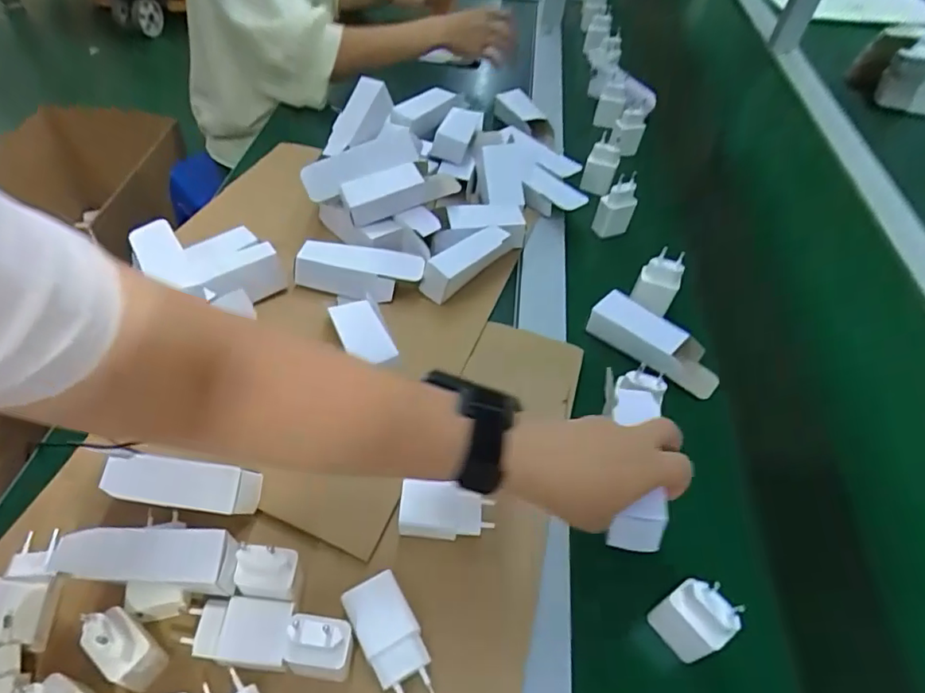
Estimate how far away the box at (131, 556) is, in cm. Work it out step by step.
Edge pixels: (56, 544), (235, 564)
Actual size ≈ 12.0 cm
Size in the image = √((235 - 56)² + (564 - 544)²) = 180 px
Focal length ≈ 550 px
Distance = focal length × actual size / size in the image = 550 × 12.0 / 180 = 36.7 cm
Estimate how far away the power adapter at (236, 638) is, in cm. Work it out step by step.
Edge pixels: (197, 624), (286, 638)
Actual size ≈ 6.0 cm
Size in the image = √((286 - 197)² + (638 - 624)²) = 90 px
Distance = focal length × actual size / size in the image = 550 × 6.0 / 90 = 36.7 cm
